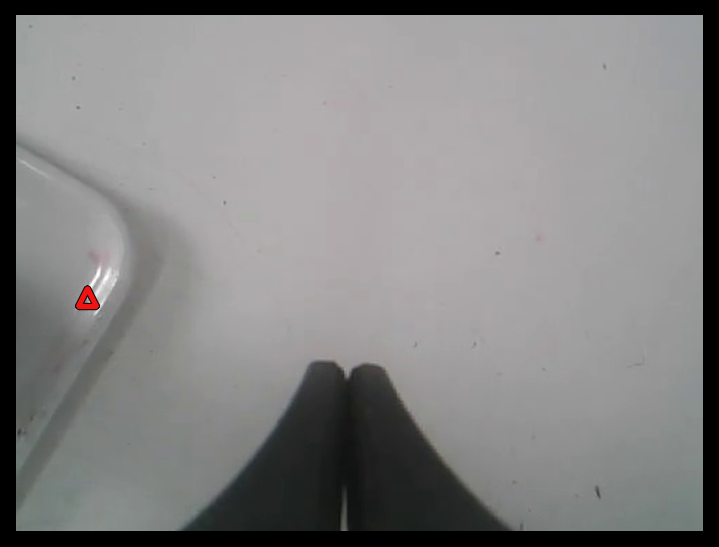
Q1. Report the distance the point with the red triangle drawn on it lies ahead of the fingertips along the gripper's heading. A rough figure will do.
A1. About 157 millimetres

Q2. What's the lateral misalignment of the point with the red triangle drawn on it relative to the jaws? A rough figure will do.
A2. 105 millimetres left

